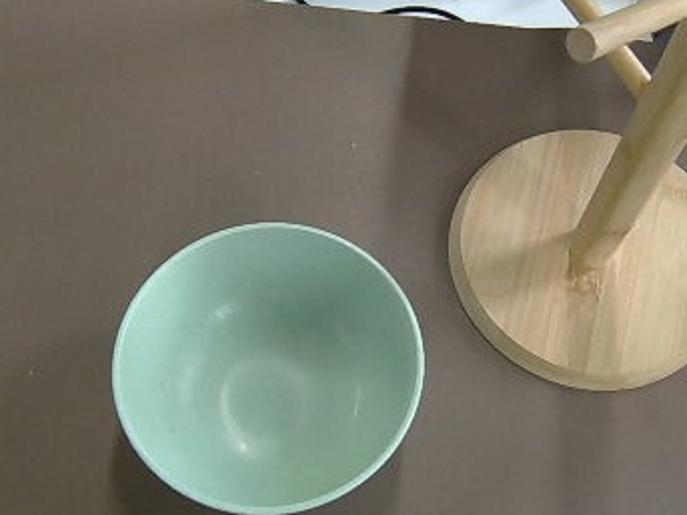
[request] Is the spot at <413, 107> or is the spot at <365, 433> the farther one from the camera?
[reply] spot at <413, 107>
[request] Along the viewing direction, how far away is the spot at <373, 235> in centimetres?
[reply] 49.5
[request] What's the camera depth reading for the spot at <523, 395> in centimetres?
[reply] 45.7
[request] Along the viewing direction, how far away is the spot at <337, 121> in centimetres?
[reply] 52.7
